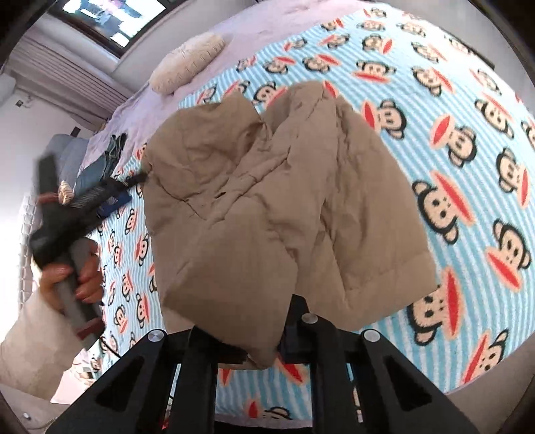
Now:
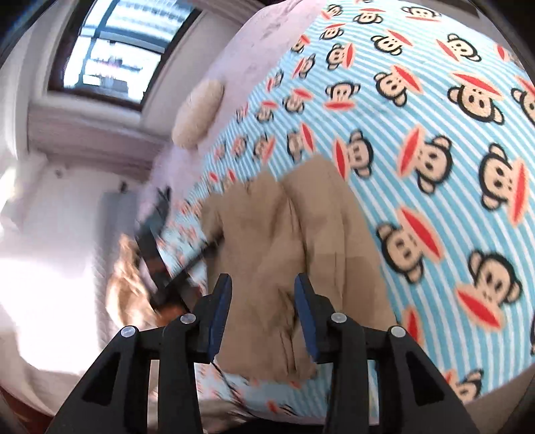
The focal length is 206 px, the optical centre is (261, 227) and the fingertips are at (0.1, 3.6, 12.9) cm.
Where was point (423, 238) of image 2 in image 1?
[456, 202]
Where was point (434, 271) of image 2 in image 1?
[468, 234]
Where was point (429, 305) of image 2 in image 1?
[465, 266]
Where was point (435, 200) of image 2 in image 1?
[464, 173]
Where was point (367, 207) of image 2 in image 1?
[402, 163]
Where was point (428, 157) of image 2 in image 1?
[458, 139]
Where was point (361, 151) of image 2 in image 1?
[393, 116]
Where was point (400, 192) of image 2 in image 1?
[433, 159]
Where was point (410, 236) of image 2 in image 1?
[445, 198]
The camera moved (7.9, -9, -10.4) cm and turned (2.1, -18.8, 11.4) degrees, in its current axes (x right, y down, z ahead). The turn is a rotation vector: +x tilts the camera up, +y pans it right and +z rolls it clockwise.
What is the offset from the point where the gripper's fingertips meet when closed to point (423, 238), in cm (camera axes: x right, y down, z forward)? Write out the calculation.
In image 1: (456, 202)
Lens distortion: too large to triangulate
Depth ≈ 18.6 cm
Right of the camera ≈ 19.0 cm
Down from the camera ≈ 1.3 cm
Offset = (right, down, depth) - fingertips = (19.0, 1.3, 18.6) - (0.1, 3.6, 12.9) = (18.9, -2.3, 5.7) cm
Between the fingers? no
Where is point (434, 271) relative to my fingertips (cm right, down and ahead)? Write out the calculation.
In image 1: (468, 234)
Lens distortion: too large to triangulate
Depth ≈ 16.8 cm
Right of the camera ≈ 19.7 cm
Down from the camera ≈ 5.1 cm
Offset = (right, down, depth) - fingertips = (19.7, 5.1, 16.8) - (0.1, 3.6, 12.9) = (19.6, 1.5, 3.9) cm
Between the fingers? no
